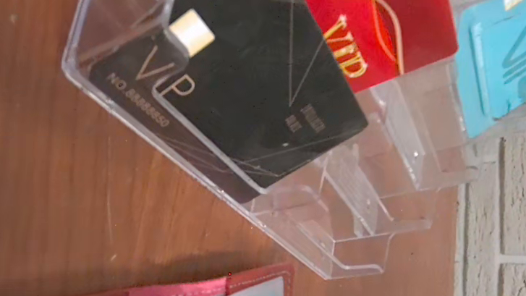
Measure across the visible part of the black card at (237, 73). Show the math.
Physical size ≈ 4.5 cm
Endpoints: (175, 110), (318, 26)
Apparent size = √((318 − 175)² + (110 − 26)²) = 166 px
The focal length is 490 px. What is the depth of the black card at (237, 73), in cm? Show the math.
Depth = focal length × physical size / apparent size = 490 × 4.5 / 166 = 13.3 cm
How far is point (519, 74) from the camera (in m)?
0.235
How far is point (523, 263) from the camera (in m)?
0.700
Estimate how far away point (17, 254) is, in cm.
11.1
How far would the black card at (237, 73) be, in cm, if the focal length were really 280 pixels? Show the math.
Depth = focal length × physical size / apparent size = 280 × 4.5 / 166 = 7.6 cm
